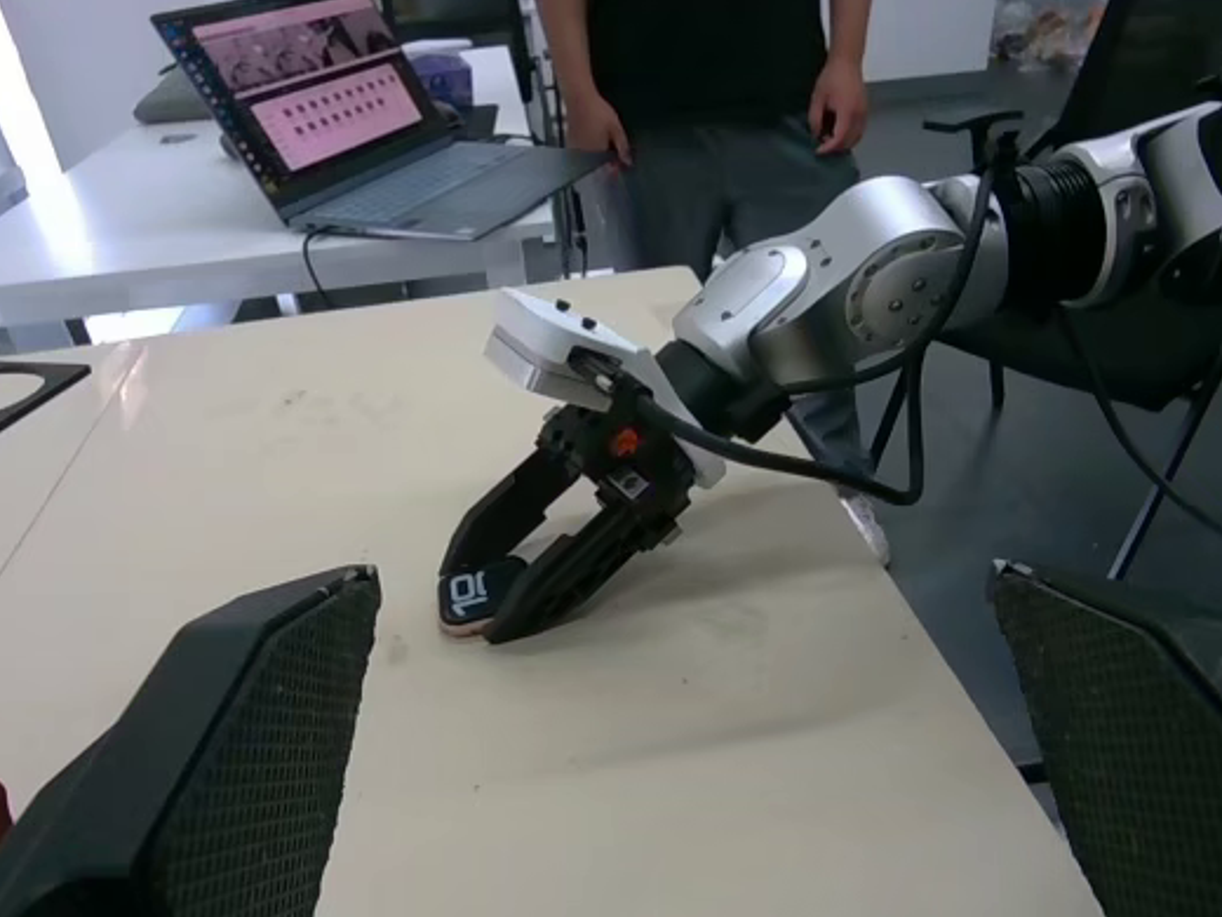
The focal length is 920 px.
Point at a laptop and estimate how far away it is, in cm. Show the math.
Location: (301, 71)
Opposite edges: (191, 9), (497, 227)
Apparent size = sqrt((497 - 191)**2 + (227 - 9)**2) = 376 px
True size ~ 35.2 cm
Distance from the camera = focal length * true size / apparent size = 920 * 35.2 / 376 = 86.1 cm
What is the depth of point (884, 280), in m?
0.365
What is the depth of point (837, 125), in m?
1.102
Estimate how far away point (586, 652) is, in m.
0.367
